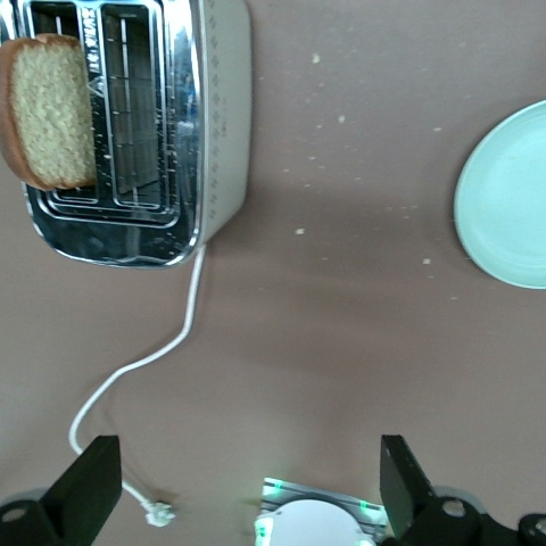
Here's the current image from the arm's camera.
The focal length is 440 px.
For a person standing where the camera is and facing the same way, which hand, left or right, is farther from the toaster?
right
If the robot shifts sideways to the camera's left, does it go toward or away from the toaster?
toward
